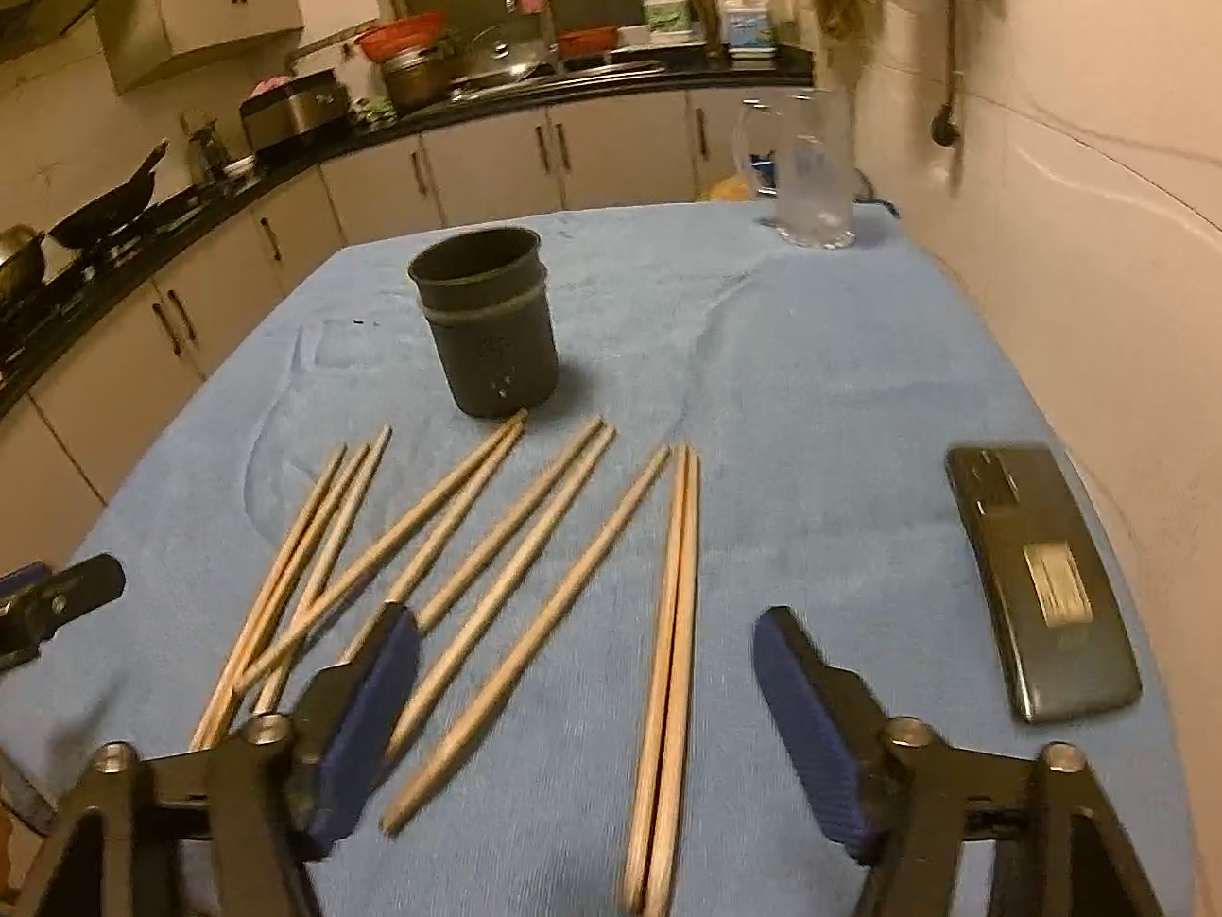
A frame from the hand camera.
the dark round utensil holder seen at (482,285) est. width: 70 mm
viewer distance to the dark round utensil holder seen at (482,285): 301 mm
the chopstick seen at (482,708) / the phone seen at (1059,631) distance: 251 mm
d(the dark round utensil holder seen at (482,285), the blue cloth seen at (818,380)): 213 mm
